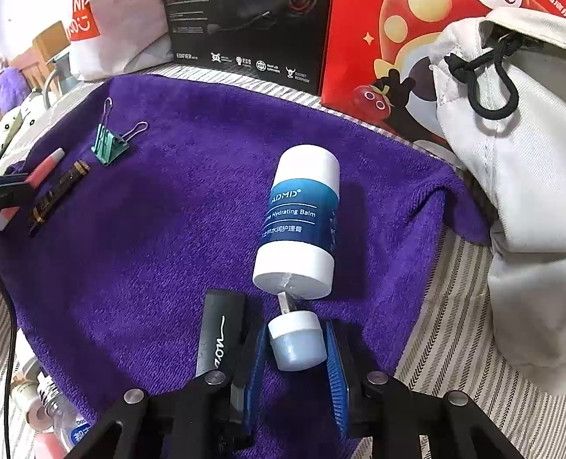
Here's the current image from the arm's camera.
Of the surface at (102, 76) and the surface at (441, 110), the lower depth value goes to the surface at (441, 110).
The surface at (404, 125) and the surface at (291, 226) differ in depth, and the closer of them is the surface at (291, 226).
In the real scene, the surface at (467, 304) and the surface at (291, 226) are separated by 12.2 cm, point to point.
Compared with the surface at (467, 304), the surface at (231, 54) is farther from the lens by 10.9 cm.
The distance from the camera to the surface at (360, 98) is 19.1 cm.
